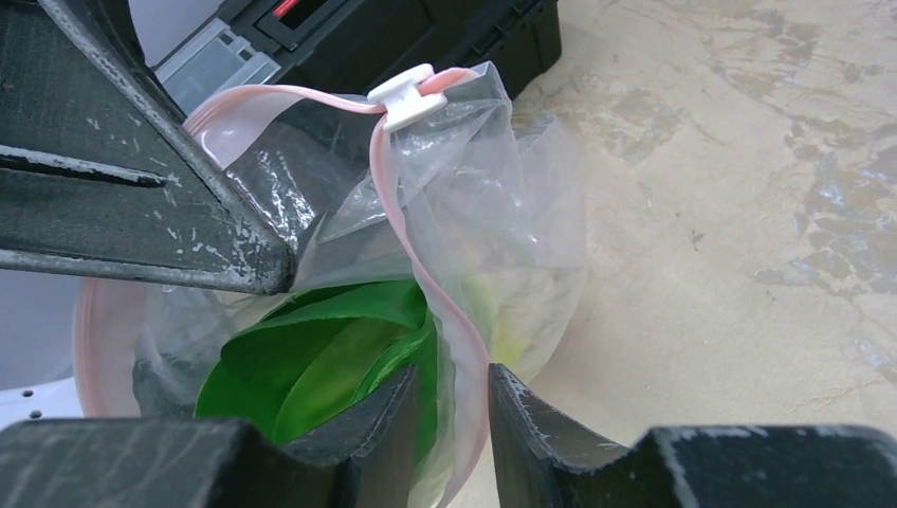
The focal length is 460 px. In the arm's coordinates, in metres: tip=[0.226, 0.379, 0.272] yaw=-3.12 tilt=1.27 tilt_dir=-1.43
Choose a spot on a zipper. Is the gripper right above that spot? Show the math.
Zipper: pixel (462, 328)
Spot straight below the gripper: (454, 376)
Error right in the picture ≈ 0.007 m
Error up in the picture ≈ 0.011 m
Picture right, in the arm's axes = (cos(yaw), sin(yaw)) = (cos(-3.12), sin(-3.12)) = (-1.000, -0.022)
Picture up, in the arm's axes = (-sin(yaw), cos(yaw)) = (0.022, -1.000)
Move = error right × picture right + error up × picture up = 0.007 × (-1.000, -0.022) + 0.011 × (0.022, -1.000) = (-0.007, -0.011) m
Target = tip + move = (0.226, 0.379) + (-0.007, -0.011) = (0.219, 0.368) m
Distance to move = √((-0.007)² + (-0.011)²) = 0.013 m
Lined up (within 0.02 m)? 0.013 < 0.02, so yes
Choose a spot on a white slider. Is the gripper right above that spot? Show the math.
White slider: pixel (408, 93)
Spot straight below the gripper: (454, 376)
Error right in the picture ≈ 0.009 m (measured in the arm's xy plane; from this camera angle, the point appears left of the landing spot)
Error up in the picture ≈ 0.062 m
Picture right, in the arm's axes = (cos(yaw), sin(yaw)) = (cos(-3.12), sin(-3.12)) = (-1.000, -0.022)
Picture up, in the arm's axes = (-sin(yaw), cos(yaw)) = (0.022, -1.000)
Move = error right × picture right + error up × picture up = 0.009 × (-1.000, -0.022) + 0.062 × (0.022, -1.000) = (-0.008, -0.062) m
Target = tip + move = (0.226, 0.379) + (-0.008, -0.062) = (0.218, 0.317) m
Distance to move = √((-0.008)² + (-0.062)²) = 0.063 m
Lined up (within 0.02 m)? 0.063 ≥ 0.02, so no
